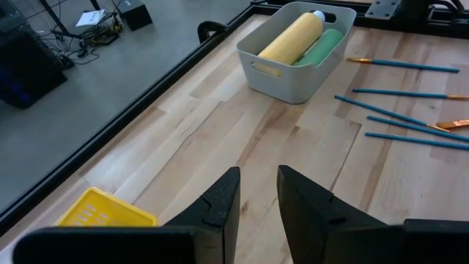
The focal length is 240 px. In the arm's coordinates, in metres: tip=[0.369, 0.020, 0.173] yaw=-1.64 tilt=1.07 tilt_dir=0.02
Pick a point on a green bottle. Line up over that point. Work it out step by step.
Green bottle: pixel (326, 45)
Going straight down, the gripper lands: below the image
Offset right in the image ~ 0.125 m
Offset up in the image ~ 0.326 m
Image right, in the arm's axes = (cos(yaw), sin(yaw)) = (cos(-1.64), sin(-1.64)) = (-0.069, -0.998)
Image up, in the arm's axes = (-sin(yaw), cos(yaw)) = (0.998, -0.069)
Move = offset right * image right + offset up * image up = 0.125 * (-0.069, -0.998) + 0.326 * (0.998, -0.069) = (0.317, -0.147) m
Goal = tip + move = (0.369, 0.020) + (0.317, -0.147) = (0.686, -0.127) m
Distance to move = sqrt(0.317**2 + (-0.147)**2) = 0.349 m
Lined up before moving (within 0.02 m)? 0.349 >= 0.02, so no
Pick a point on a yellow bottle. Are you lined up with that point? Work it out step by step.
Yellow bottle: pixel (293, 37)
Going straight down, the gripper lands: below the image
Offset right in the image ~ 0.068 m
Offset up in the image ~ 0.321 m
Image right, in the arm's axes = (cos(yaw), sin(yaw)) = (cos(-1.64), sin(-1.64)) = (-0.069, -0.998)
Image up, in the arm's axes = (-sin(yaw), cos(yaw)) = (0.998, -0.069)
Move = offset right * image right + offset up * image up = 0.068 * (-0.069, -0.998) + 0.321 * (0.998, -0.069) = (0.316, -0.090) m
Goal = tip + move = (0.369, 0.020) + (0.316, -0.090) = (0.685, -0.070) m
Distance to move = sqrt(0.316**2 + (-0.090)**2) = 0.329 m
Lined up (within 0.02 m)? 0.329 >= 0.02, so no
